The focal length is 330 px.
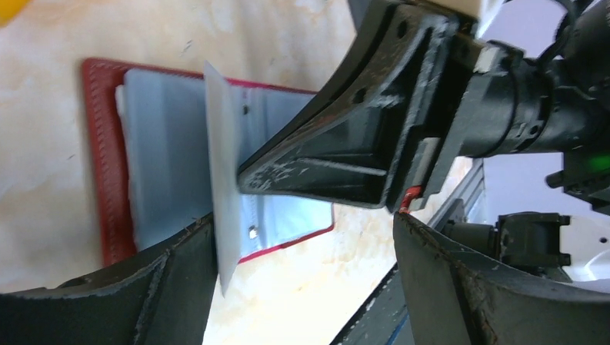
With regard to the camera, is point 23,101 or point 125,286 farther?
point 23,101

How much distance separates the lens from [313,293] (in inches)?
9.74

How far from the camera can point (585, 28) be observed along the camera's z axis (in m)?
0.15

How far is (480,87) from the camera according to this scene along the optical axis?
0.466 feet

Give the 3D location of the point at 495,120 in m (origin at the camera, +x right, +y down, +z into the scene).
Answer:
(0.097, -0.027, 0.168)

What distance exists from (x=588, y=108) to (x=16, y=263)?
0.27m

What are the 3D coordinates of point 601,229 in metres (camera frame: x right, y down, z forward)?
(0.320, 0.062, 0.351)

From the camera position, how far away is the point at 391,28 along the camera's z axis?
146mm

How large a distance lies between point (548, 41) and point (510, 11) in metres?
0.09

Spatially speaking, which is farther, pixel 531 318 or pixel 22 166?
pixel 22 166

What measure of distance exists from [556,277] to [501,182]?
37.3 cm

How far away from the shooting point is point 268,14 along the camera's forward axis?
21.2 cm

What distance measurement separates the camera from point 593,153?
0.640 feet

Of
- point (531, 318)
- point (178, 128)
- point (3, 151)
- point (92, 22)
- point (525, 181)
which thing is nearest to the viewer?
point (531, 318)

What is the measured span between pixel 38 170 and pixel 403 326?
1.203ft

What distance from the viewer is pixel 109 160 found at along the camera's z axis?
0.445ft

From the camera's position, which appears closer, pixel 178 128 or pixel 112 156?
pixel 112 156

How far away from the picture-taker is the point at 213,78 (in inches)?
6.38

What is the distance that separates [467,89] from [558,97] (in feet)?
0.23

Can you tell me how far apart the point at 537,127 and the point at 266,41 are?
164 millimetres

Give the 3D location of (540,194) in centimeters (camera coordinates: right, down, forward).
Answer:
(48.3, 4.6, 67.1)

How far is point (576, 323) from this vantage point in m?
0.05

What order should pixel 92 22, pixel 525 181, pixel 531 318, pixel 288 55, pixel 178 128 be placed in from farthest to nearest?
pixel 525 181, pixel 288 55, pixel 178 128, pixel 92 22, pixel 531 318
